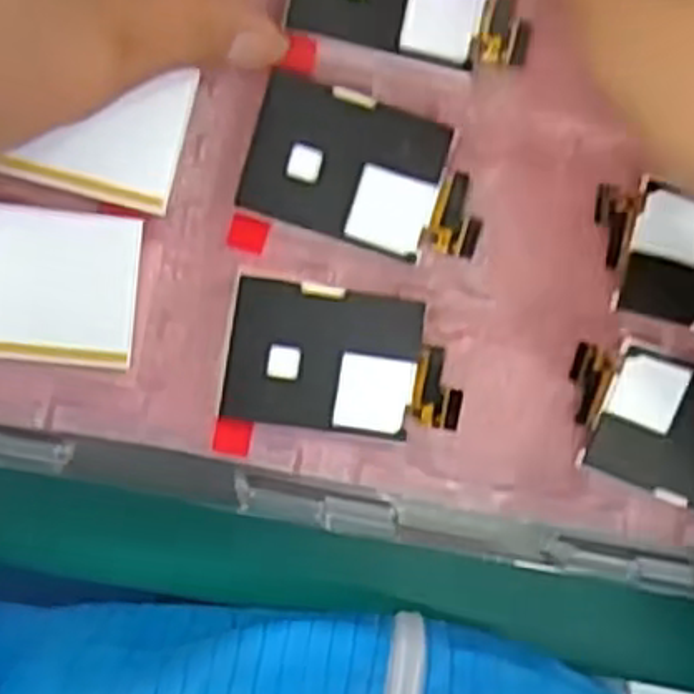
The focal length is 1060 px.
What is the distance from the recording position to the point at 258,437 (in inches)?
10.05

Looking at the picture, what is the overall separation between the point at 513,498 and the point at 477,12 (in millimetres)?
119

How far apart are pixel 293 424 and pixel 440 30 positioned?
0.331ft

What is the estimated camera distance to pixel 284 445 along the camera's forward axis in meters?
0.256

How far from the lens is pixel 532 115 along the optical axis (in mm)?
258

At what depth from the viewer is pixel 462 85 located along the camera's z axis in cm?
25.9

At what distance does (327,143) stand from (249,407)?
6.5 centimetres

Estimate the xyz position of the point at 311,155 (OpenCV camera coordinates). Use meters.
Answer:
(-0.008, -0.045, 0.250)

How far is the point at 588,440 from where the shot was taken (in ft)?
0.876

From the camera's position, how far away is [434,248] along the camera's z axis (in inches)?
10.25

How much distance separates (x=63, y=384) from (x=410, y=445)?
8.5 cm

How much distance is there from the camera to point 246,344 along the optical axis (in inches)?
9.84

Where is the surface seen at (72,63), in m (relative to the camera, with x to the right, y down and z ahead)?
(-0.051, -0.052, 0.195)

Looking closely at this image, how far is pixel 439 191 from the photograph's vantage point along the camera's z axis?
256 millimetres

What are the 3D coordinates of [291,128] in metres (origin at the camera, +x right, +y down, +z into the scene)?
(-0.013, -0.051, 0.249)

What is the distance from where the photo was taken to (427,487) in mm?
264

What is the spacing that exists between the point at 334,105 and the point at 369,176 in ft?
0.061

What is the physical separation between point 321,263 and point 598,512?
0.317 ft
